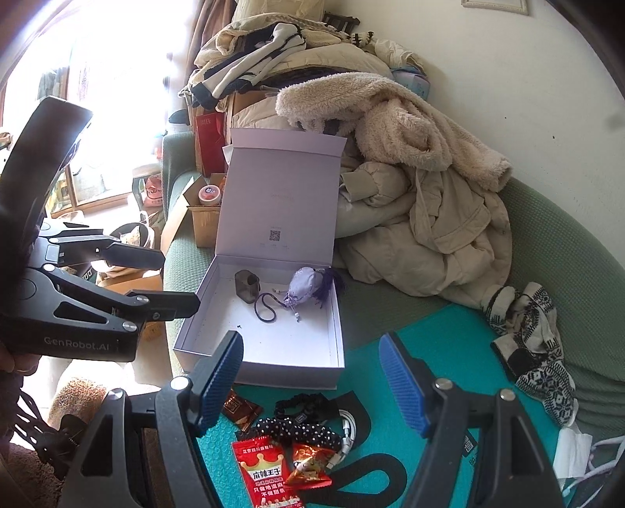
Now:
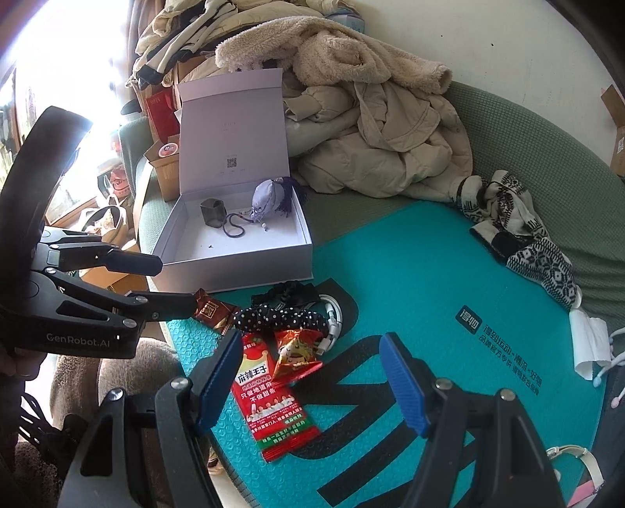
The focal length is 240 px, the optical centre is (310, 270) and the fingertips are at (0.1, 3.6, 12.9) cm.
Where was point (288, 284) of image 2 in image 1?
[313, 398]
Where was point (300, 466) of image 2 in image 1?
out of view
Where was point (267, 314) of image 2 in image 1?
[290, 429]
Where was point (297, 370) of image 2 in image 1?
[308, 482]
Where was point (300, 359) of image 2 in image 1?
[313, 473]
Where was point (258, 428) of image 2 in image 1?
out of view
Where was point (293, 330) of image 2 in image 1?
[311, 447]
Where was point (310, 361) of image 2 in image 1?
[321, 477]
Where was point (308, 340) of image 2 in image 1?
[323, 457]
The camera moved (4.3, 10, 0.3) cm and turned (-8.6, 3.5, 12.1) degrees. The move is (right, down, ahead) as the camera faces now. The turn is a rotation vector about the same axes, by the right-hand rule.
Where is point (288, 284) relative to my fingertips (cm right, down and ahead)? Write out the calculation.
In image 1: (313, 398)
Lens distortion: too large to triangulate
Depth ≈ 29.8 cm
Right of the camera = (x - centre x) · depth / focal length = (288 - 310) · 29.8 / 240 = -2.7 cm
Down from the camera = (y - centre y) · depth / focal length = (284 - 270) · 29.8 / 240 = 1.7 cm
From the fingertips = (right, down, depth) - fingertips = (-2.7, 1.7, 29.8) - (0.1, 3.6, 12.9) = (-2.8, -1.9, 16.9) cm
Would the fingertips close on that exact spot? no
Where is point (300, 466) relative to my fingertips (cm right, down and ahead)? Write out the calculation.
In image 1: out of view, so can't triangulate
Depth ≈ 16.6 cm
Right of the camera ≈ -0.9 cm
Down from the camera ≈ 18.1 cm
From the fingertips = (right, down, depth) - fingertips = (-0.9, 18.1, 16.6) - (0.1, 3.6, 12.9) = (-1.0, 14.5, 3.7) cm
Would the fingertips close on that exact spot? no
